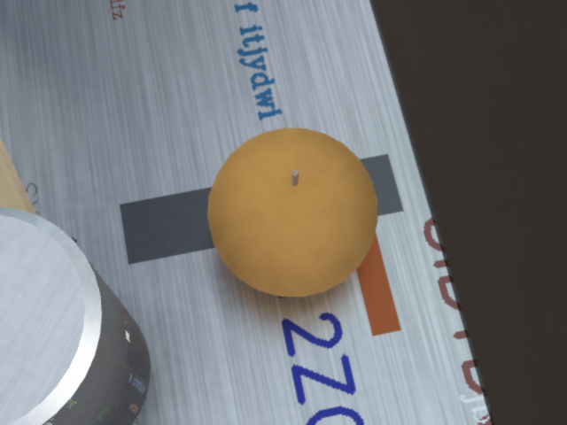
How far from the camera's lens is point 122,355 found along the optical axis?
0.27m

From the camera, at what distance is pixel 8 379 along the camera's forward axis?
22.9 cm

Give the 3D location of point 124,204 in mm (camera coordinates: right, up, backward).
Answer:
(-72, 4, -365)

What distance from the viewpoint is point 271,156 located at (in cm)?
30.6

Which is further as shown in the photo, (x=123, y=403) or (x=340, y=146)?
(x=340, y=146)

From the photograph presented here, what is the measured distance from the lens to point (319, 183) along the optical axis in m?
0.30

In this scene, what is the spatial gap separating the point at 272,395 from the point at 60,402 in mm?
124

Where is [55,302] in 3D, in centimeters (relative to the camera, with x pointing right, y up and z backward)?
(-6.7, -2.7, -23.7)

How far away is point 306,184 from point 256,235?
27mm

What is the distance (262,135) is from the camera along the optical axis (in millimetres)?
321

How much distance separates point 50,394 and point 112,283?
0.13 meters

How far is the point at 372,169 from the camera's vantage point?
0.37 metres

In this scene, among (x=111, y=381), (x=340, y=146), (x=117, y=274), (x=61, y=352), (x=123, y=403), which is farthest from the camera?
(x=117, y=274)

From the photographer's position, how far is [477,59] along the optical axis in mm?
676

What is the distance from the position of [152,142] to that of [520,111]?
1.099ft

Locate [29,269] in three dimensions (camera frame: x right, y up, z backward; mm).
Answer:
(-76, -17, -240)

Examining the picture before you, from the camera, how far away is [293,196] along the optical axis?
0.980 ft

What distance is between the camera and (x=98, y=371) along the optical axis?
24.6cm

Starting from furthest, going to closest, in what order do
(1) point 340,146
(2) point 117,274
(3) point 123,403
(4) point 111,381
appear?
(2) point 117,274, (1) point 340,146, (3) point 123,403, (4) point 111,381

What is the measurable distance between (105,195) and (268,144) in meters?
0.10

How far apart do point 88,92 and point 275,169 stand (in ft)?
0.42

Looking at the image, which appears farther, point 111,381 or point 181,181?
point 181,181
